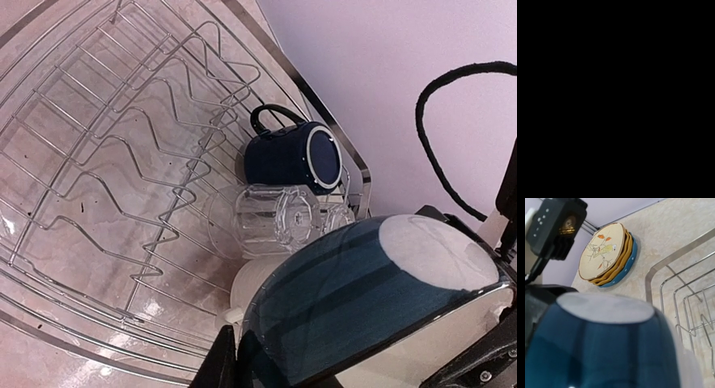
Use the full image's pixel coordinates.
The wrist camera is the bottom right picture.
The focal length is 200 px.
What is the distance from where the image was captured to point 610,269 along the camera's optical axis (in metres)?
0.538

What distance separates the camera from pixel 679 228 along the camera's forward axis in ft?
1.563

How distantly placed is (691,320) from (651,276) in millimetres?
112

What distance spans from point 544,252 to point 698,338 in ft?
0.901

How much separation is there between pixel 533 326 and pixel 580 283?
0.656 meters

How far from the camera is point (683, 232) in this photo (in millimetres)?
461

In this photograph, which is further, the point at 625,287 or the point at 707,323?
the point at 625,287

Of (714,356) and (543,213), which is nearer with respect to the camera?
(543,213)

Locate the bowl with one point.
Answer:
[603, 348]

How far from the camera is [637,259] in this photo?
1.825 ft

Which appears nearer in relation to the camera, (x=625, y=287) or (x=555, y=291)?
(x=555, y=291)

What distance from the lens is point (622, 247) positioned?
20.84 inches

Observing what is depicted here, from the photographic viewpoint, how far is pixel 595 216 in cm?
86.1

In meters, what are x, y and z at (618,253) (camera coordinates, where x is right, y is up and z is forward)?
(-0.005, 0.106, 0.531)

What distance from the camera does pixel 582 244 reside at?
94.0 centimetres

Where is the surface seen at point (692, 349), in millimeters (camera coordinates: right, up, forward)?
(120, -94, 317)

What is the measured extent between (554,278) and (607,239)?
34.4 centimetres

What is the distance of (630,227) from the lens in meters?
0.673
